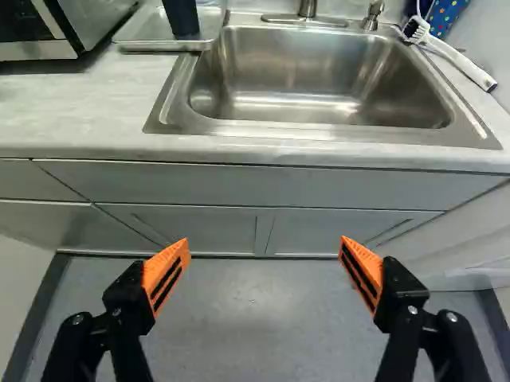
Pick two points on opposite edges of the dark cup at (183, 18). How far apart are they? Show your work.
Physical size ≈ 6.8 cm
Endpoints: (169, 21), (198, 16)
Apparent size = sqrt((198 - 169)^2 + (21 - 16)^2) = 29 px
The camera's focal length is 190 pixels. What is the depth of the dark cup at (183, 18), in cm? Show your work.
Depth = focal length * physical size / apparent size = 190 * 6.8 / 29 = 44.6 cm
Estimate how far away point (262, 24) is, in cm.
54.3
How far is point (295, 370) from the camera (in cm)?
85.0
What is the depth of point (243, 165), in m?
0.34
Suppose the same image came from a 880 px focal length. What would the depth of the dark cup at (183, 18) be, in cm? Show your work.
Depth = focal length * physical size / apparent size = 880 * 6.8 / 29 = 206.3 cm
